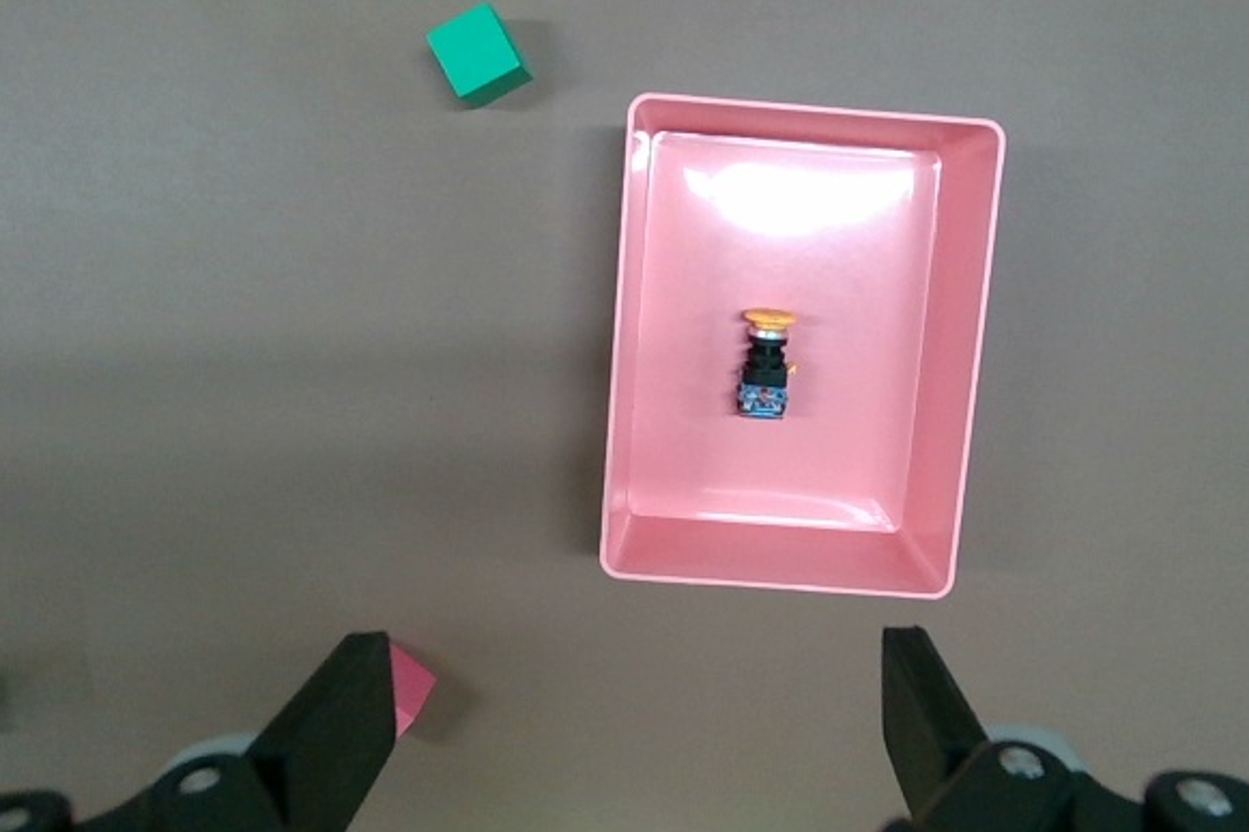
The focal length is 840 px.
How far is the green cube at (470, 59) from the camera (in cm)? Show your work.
Real span ≈ 5.2 cm
Edge pixels: (445, 74), (511, 38)
Span in pixels = √((511 - 445)² + (74 - 38)²) = 75 px
Depth = focal length × real span / span in pixels = 840 × 5.2 / 75 = 58.2 cm
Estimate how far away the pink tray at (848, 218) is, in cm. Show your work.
Real span ≈ 32.4 cm
Edge pixels: (783, 587), (817, 109)
Span in pixels = √((817 - 783)² + (587 - 109)²) = 479 px
Depth = focal length × real span / span in pixels = 840 × 32.4 / 479 = 56.8 cm
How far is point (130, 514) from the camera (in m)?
0.66
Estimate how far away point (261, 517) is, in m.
0.66
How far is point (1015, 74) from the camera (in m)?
0.62
